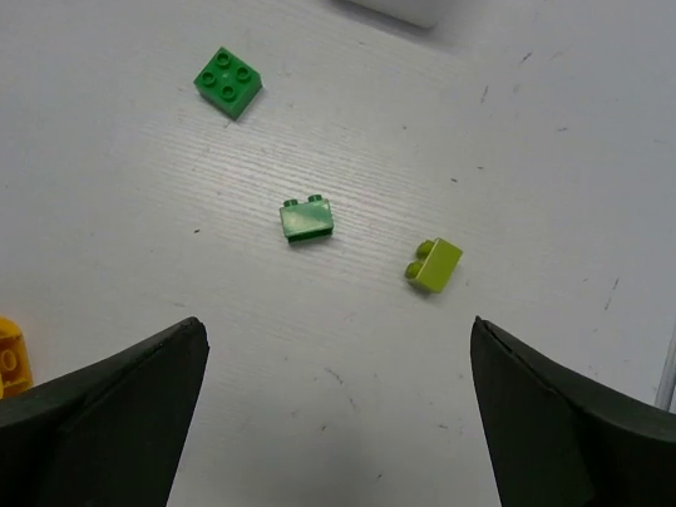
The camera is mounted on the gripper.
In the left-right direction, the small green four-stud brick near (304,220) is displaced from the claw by 1 inch to the left.
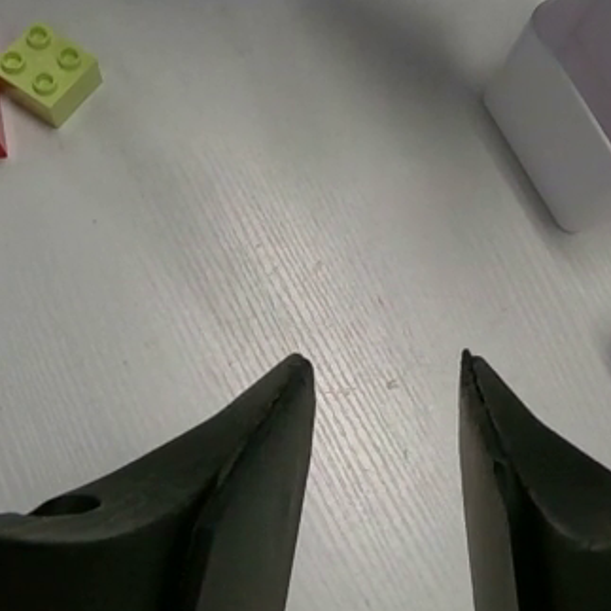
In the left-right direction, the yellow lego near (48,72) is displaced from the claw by 6 inches to the left.
